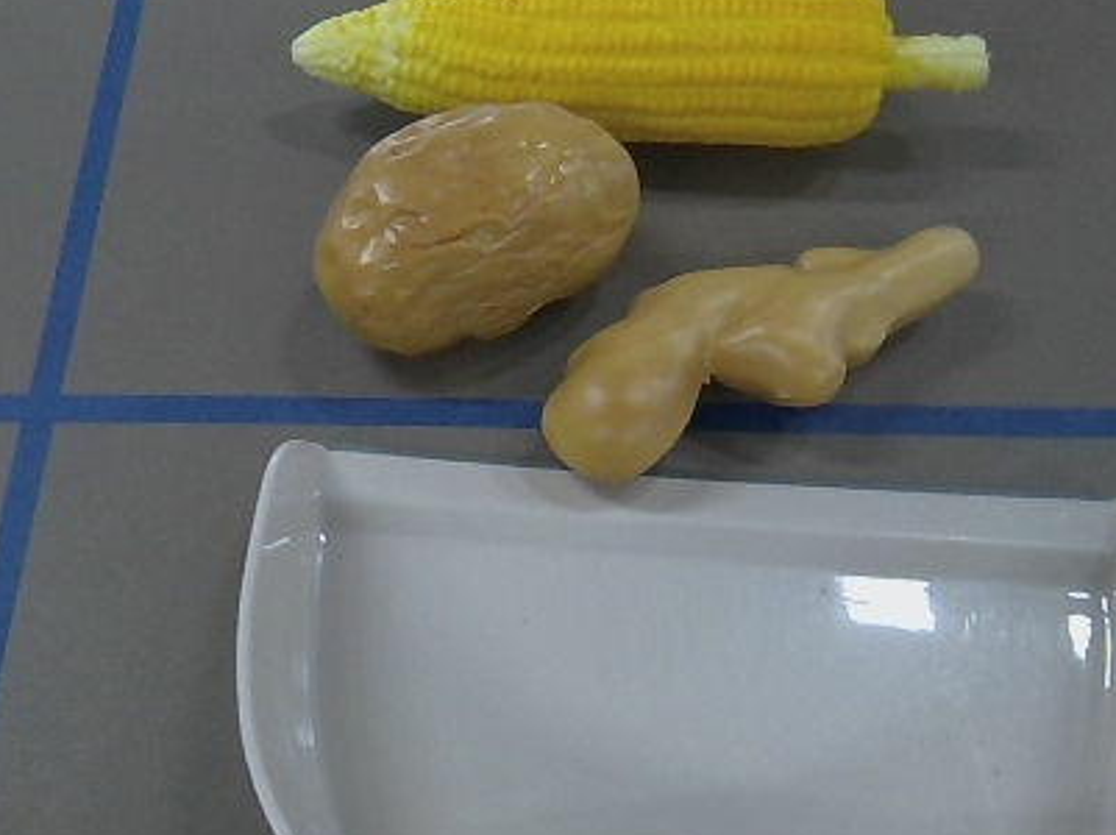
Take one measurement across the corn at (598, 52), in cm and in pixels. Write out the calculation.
Actual size ≈ 21.1 cm
Edges: (293, 43), (986, 65)
Size in the image = √((986 − 293)² + (65 − 43)²) = 693 px
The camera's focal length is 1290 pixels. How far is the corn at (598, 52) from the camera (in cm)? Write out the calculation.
Depth = focal length × actual size / size in the image = 1290 × 21.1 / 693 = 39.3 cm
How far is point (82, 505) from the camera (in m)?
0.374
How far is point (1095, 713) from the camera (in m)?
0.320
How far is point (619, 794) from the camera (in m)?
0.321
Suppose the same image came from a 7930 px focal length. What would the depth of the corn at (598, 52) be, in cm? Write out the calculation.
Depth = focal length × actual size / size in the image = 7930 × 21.1 / 693 = 241.4 cm
